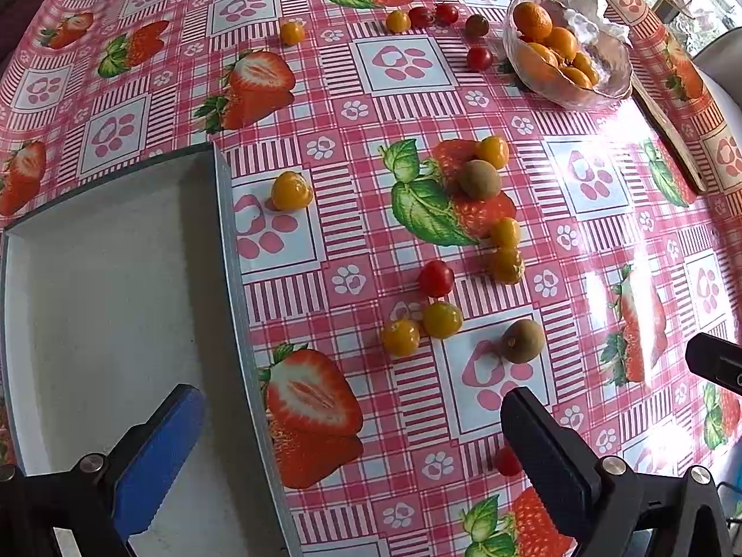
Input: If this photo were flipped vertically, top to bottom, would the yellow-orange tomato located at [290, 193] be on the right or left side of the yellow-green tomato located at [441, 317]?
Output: left
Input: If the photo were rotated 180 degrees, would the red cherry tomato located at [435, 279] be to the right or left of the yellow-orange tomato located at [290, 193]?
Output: left
